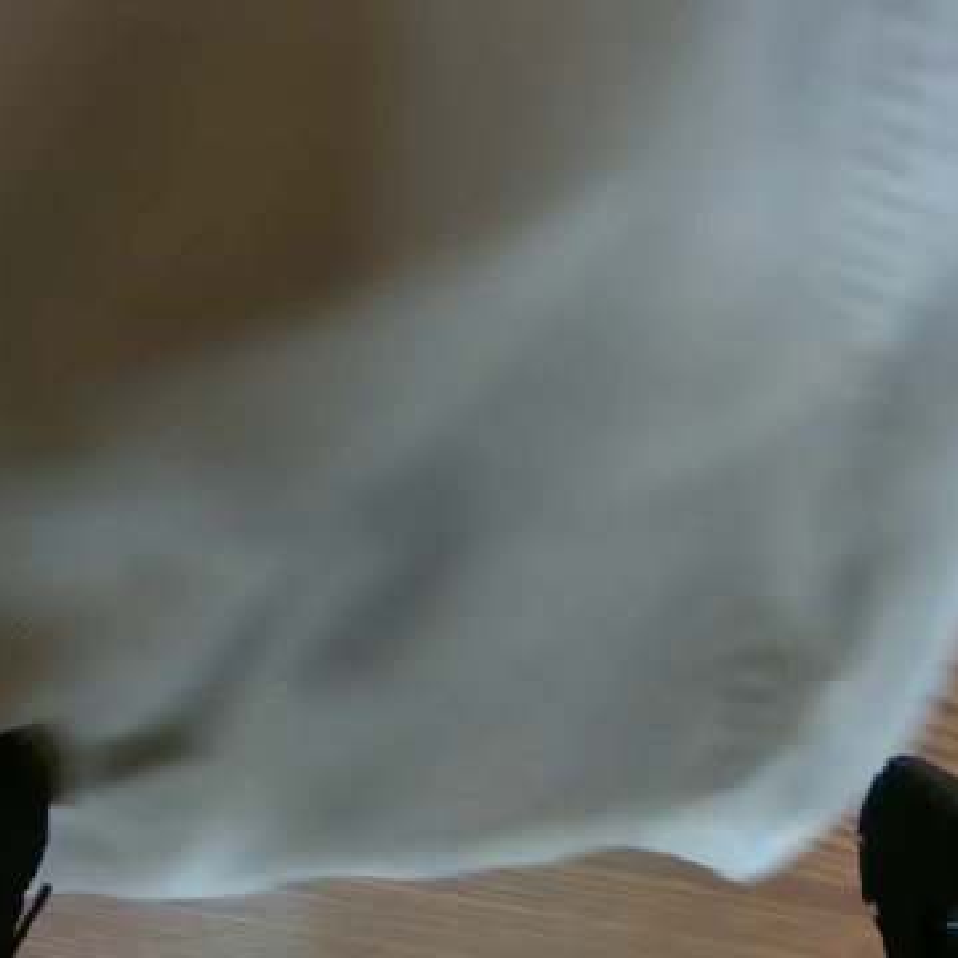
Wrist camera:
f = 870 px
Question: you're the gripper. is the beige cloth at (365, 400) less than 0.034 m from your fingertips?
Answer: No

